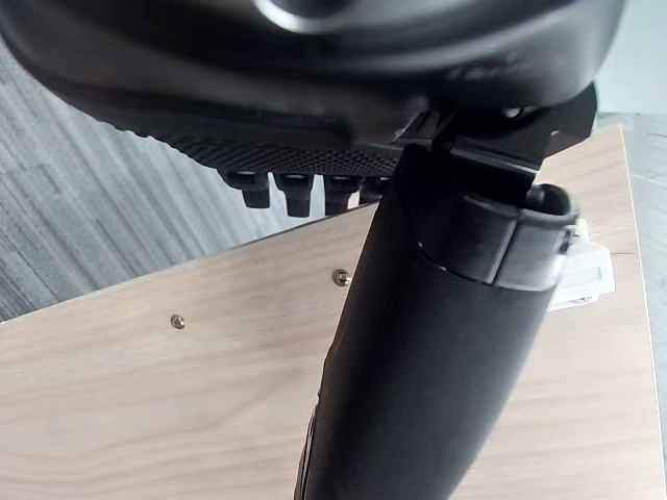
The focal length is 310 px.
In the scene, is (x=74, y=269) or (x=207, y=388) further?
(x=74, y=269)

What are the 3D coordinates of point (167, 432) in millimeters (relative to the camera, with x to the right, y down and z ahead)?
(-102, 95, 178)

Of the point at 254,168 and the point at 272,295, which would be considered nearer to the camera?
the point at 254,168

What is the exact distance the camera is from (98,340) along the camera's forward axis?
0.171 m

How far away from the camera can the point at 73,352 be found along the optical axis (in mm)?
176

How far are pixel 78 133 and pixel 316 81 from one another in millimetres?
1114

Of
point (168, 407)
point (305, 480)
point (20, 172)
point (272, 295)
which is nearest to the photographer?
point (305, 480)

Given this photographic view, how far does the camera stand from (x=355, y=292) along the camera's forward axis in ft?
0.176

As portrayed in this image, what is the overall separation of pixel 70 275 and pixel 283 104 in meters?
0.933

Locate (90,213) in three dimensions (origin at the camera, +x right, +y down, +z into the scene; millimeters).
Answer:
(-662, -137, 812)

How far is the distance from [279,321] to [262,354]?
0.021 m

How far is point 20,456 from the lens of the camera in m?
0.209

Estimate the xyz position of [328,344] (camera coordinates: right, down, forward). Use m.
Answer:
(-0.008, 0.037, 0.146)

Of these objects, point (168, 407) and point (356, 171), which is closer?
point (356, 171)

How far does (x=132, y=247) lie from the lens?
90.7cm

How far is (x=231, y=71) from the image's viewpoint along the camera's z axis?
39 mm

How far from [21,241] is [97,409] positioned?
728 mm

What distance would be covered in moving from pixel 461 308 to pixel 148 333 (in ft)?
0.570

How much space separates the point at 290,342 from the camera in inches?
5.89

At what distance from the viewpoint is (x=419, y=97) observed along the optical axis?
44mm

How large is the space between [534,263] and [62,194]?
1023mm

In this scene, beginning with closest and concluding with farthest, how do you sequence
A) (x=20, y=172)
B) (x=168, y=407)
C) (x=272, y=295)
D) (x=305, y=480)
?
(x=305, y=480) → (x=272, y=295) → (x=168, y=407) → (x=20, y=172)

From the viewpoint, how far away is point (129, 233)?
2.987ft
